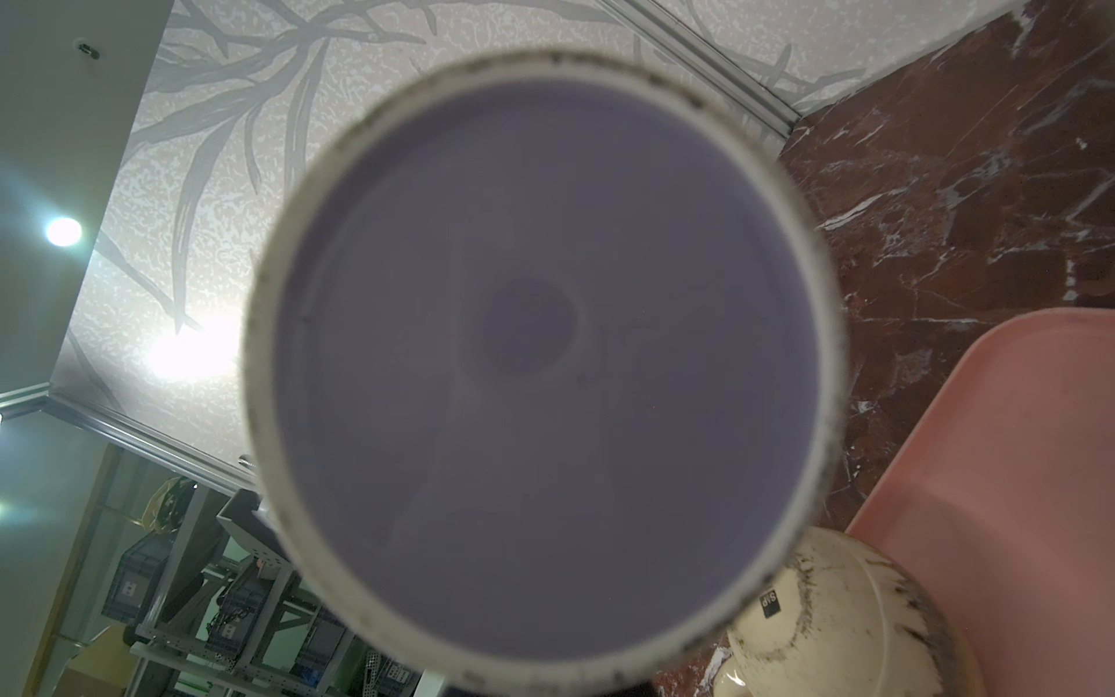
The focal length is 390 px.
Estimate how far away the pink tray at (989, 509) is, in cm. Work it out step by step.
Actual span: about 17.1 cm
Edge pixels: (981, 338), (981, 668)
Span in pixels = 668 - 338 = 330 px
Depth = focal length * actual span / span in pixels = 390 * 17.1 / 330 = 20.2 cm
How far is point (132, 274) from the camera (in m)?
0.681
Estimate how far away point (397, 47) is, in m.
0.640
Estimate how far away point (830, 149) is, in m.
0.508
